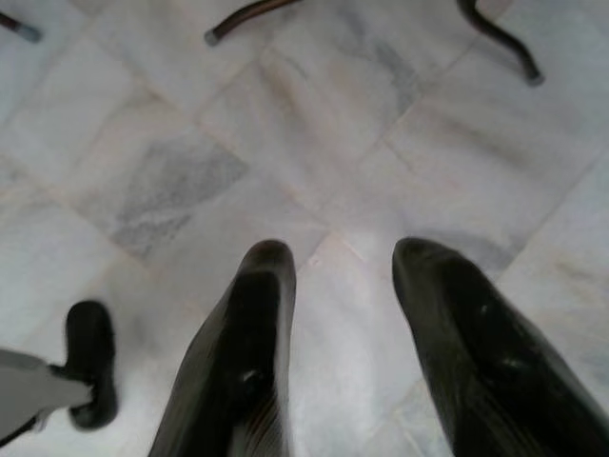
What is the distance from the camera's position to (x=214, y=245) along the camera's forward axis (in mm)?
661

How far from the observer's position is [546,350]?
0.062m

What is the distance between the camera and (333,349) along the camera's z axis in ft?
2.117

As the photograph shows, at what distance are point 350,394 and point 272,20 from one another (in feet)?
2.261

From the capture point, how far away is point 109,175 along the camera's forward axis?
668 millimetres

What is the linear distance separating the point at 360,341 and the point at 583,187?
518mm

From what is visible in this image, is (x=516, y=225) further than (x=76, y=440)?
Yes

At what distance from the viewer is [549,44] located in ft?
2.654

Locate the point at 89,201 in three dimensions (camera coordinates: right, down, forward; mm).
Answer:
(-371, -43, 660)

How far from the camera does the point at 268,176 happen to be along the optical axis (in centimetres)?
68.3

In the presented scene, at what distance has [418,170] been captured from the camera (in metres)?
0.700

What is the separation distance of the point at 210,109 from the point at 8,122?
35.3cm

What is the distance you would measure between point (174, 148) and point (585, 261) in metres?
0.767

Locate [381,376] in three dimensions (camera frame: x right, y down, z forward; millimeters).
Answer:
(126, 250, 641)

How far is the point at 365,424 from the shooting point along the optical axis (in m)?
0.628

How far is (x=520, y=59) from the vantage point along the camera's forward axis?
70.6 centimetres

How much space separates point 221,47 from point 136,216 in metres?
0.348

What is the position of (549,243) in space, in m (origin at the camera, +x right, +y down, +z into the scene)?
(0.444, 0.031, 0.697)

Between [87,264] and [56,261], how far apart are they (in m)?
0.051
